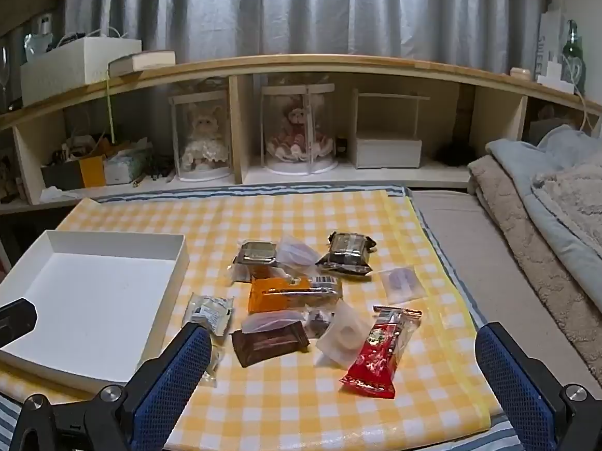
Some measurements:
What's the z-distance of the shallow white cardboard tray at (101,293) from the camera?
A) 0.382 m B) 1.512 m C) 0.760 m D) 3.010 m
A
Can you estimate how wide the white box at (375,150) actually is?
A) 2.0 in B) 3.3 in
B
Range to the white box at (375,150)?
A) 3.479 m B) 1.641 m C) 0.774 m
C
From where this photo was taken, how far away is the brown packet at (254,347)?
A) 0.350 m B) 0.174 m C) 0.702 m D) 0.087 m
A
